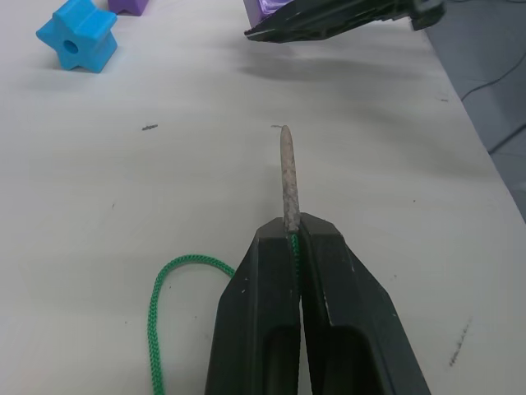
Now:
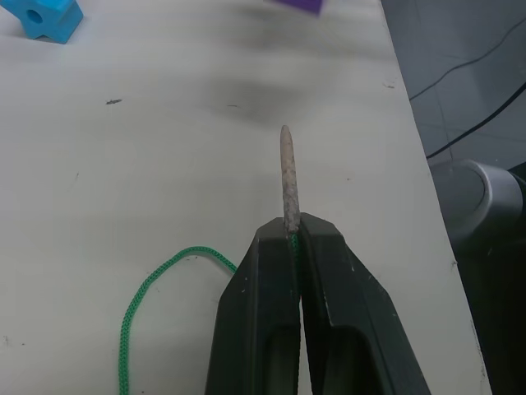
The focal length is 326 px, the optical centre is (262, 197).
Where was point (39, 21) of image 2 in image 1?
[75, 51]
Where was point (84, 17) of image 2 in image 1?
[118, 47]
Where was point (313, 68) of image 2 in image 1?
[358, 85]
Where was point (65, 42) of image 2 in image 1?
[99, 71]
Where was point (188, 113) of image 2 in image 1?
[229, 137]
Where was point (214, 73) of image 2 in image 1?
[253, 95]
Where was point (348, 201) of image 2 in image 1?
[419, 227]
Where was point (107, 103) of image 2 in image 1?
[142, 129]
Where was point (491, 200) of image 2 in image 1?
out of view
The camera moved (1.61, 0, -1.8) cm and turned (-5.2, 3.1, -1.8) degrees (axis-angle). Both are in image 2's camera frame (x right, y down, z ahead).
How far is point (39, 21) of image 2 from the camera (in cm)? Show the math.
Same point in image 1: (75, 51)
Lens distortion: small
With the camera's turn undone = (75, 51) rotated by (5.2, -3.1, 1.8) degrees = (46, 1)
Shift in y = 1 - 21 = -20 px
Pixels from centre = 1 - 197 = -196 px
Depth = (focal length · move down - pixels from centre · move ahead) / shift = (326 · 0 - (-196) · (-1.8)) / (-20) = (0 - 352.8) / (-20) = -352.8 / (-20) = 17.6 cm
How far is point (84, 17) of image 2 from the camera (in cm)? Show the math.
Same point in image 1: (118, 47)
Lens distortion: small
With the camera's turn undone = (118, 47) rotated by (5.2, -3.1, 1.8) degrees = (94, 0)
Shift in y = 0 - 17 = -17 px
Pixels from centre = 0 - 197 = -197 px
Depth = (focal length · move down - pixels from centre · move ahead) / shift = (326 · 0 - (-197) · (-1.8)) / (-17) = (0 - 354.6) / (-17) = -354.6 / (-17) = 20.9 cm
